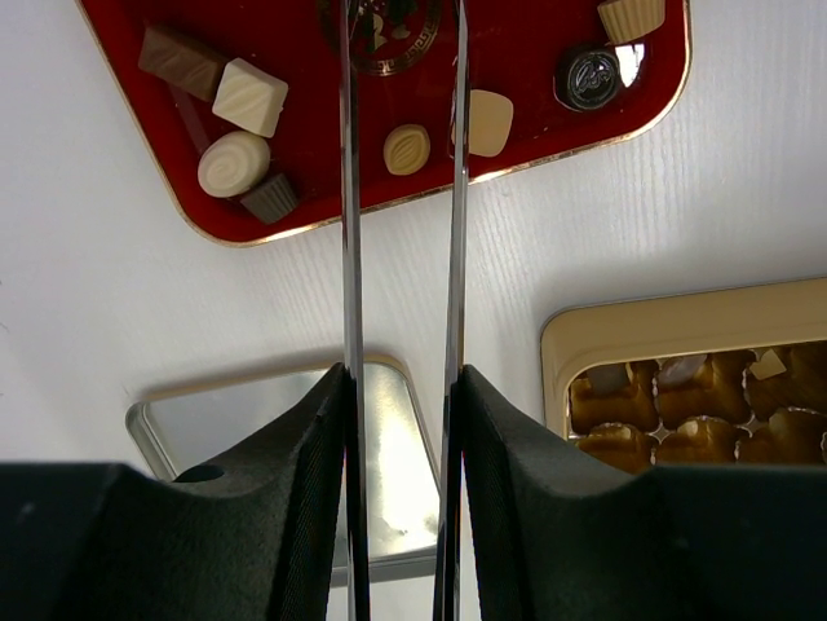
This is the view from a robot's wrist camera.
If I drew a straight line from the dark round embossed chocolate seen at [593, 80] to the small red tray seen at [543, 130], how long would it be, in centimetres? approx. 3.0 centimetres
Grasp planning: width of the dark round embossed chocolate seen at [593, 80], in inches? approx. 1.0 inches
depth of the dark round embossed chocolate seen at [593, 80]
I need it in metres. approx. 0.215 metres
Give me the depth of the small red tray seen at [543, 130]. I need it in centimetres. approx. 23.7 centimetres
